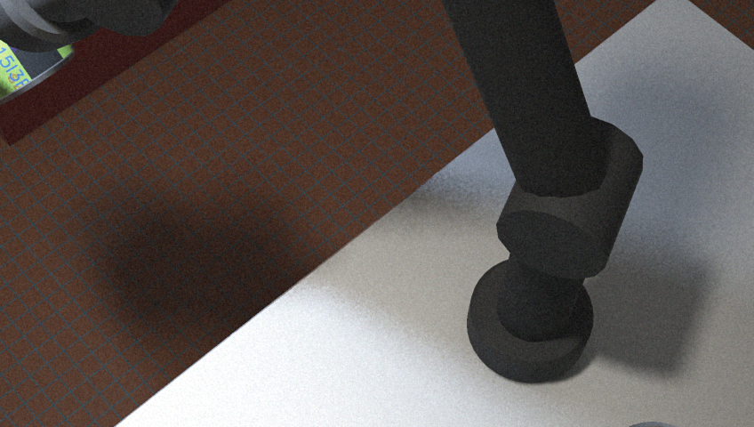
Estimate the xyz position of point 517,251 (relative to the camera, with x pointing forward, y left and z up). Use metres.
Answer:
(0.741, -0.088, -0.024)

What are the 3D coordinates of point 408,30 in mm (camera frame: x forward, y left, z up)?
(1970, -52, 302)

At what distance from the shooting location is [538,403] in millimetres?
879

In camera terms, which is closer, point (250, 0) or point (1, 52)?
point (1, 52)

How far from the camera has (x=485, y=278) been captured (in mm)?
890

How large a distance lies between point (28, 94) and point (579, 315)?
3.776 ft

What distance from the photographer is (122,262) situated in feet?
5.711

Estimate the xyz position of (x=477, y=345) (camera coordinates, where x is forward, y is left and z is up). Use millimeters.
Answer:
(881, -75, -98)

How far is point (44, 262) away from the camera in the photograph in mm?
1737

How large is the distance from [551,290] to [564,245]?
0.278 ft

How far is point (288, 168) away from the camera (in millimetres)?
1830

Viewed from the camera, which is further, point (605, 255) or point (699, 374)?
point (699, 374)

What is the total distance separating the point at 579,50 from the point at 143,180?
2.419 ft

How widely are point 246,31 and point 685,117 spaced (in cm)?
108.3

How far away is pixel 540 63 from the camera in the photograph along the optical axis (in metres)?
0.620

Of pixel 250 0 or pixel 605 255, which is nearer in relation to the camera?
pixel 605 255

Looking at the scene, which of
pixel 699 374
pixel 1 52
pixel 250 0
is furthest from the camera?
pixel 250 0

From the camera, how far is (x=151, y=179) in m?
1.813

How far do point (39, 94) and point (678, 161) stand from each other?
1118 mm

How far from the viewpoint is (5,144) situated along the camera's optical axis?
1.836m

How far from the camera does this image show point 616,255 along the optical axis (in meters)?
0.943

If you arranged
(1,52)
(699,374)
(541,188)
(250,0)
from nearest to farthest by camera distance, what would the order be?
(541,188)
(1,52)
(699,374)
(250,0)

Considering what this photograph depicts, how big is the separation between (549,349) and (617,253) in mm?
124
